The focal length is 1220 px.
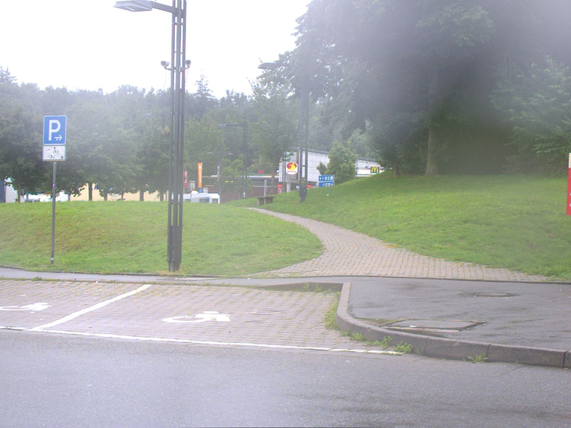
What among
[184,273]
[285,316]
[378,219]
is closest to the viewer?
[285,316]

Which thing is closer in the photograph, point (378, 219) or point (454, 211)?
point (454, 211)

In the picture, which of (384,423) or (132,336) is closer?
(384,423)

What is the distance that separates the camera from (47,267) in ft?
81.8

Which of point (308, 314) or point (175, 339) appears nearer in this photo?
point (175, 339)

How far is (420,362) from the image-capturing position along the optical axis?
456 inches

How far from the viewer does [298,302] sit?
17.6 metres

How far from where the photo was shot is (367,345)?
12772mm

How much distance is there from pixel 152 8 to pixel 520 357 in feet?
41.9

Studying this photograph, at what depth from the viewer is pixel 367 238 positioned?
29.5 m

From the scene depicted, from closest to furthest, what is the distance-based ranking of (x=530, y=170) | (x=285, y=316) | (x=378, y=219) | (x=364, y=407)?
(x=364, y=407), (x=285, y=316), (x=378, y=219), (x=530, y=170)

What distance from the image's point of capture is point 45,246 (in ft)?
92.9

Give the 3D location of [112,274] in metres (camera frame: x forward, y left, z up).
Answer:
(23.54, 3.33, -1.15)

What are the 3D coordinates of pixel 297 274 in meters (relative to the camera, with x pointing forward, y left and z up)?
(22.05, -0.21, -1.09)

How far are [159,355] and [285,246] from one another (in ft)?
44.3

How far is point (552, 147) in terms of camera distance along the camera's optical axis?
4368 centimetres

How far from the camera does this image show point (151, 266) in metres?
24.4

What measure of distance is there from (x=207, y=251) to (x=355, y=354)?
13466mm

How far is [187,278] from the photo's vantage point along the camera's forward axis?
2235 cm

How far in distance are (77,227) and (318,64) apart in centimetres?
1713

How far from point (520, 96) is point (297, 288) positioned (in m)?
25.2

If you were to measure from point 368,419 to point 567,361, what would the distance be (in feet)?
9.94

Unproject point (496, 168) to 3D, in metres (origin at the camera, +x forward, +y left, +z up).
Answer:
(49.09, -8.45, 1.83)
